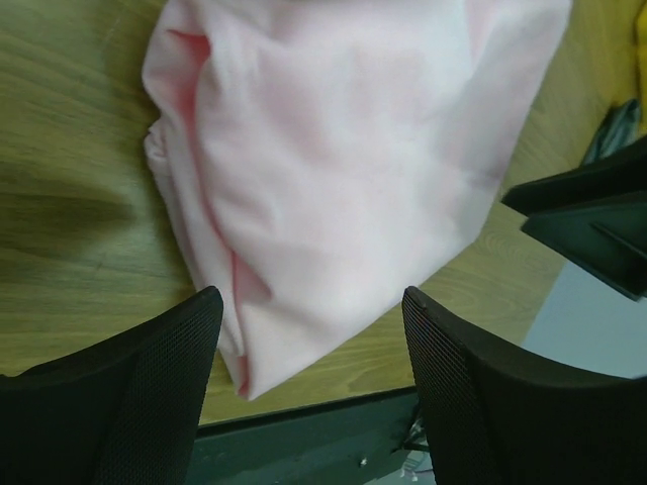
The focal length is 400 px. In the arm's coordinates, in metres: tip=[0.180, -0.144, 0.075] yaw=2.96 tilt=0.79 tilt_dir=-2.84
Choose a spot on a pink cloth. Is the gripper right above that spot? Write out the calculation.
Pink cloth: at (331, 141)
Going straight down, the gripper lands at: (267, 266)
Gap right in the picture: about 0.040 m
Gap up in the picture: about 0.044 m
Picture right, in the arm's axes = (cos(yaw), sin(yaw)) = (cos(2.96), sin(2.96)) = (-0.984, 0.181)
Picture up, in the arm's axes = (-sin(yaw), cos(yaw)) = (-0.181, -0.984)
Move = gap right * picture right + gap up * picture up = 0.040 * (-0.984, 0.181) + 0.044 * (-0.181, -0.984) = (-0.047, -0.036) m
Goal = tip + move = (0.180, -0.144) + (-0.047, -0.036) = (0.133, -0.180) m
Distance to move = sqrt((-0.047)^2 + (-0.036)^2) = 0.059 m
Lined up (within 0.02 m)? 0.059 >= 0.02, so no
